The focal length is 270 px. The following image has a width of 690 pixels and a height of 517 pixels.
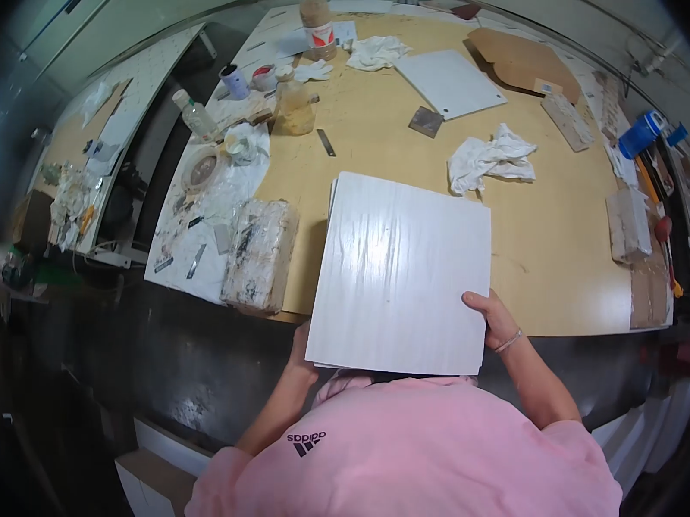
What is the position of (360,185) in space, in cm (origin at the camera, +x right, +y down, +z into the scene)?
(2.4, -11.0, 39.2)

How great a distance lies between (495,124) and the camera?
1.909 ft

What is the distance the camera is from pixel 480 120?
590mm

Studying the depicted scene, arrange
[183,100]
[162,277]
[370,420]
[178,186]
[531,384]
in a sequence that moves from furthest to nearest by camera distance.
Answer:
[178,186], [162,277], [183,100], [531,384], [370,420]

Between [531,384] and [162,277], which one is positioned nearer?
[531,384]

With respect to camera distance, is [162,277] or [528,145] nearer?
[528,145]

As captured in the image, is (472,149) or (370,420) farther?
(472,149)

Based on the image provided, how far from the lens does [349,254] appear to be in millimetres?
370

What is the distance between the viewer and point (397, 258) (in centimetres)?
37.8

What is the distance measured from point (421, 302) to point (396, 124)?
462 mm

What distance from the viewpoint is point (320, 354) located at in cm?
34.1

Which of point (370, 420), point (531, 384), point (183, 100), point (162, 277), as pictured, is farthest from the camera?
point (162, 277)

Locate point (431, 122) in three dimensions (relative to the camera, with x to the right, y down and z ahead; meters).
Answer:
(0.218, -0.338, 0.577)

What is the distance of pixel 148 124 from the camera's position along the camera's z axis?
118.7 cm

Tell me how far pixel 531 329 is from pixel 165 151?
2.215m

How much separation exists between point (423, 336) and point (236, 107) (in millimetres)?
828

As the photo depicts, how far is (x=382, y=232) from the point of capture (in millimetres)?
383

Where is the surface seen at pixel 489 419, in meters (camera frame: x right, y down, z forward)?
(0.151, 0.170, 0.210)

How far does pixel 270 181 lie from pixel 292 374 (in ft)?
1.518

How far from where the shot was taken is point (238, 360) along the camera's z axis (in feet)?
4.526

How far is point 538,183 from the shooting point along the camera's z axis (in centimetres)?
55.2

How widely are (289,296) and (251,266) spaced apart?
0.395 feet

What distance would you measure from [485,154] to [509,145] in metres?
0.087
